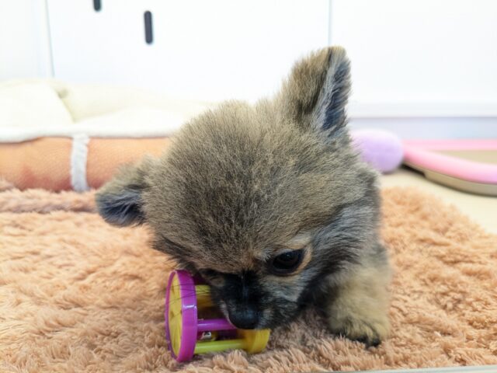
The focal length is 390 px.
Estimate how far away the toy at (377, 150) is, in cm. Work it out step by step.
Opposite edges: (353, 144), (402, 144)
True span ≈ 10.9 cm
Apparent span = 402 − 353 = 49 px
Depth = focal length × true span ÷ apparent span = 390 × 10.9 ÷ 49 = 86.8 cm
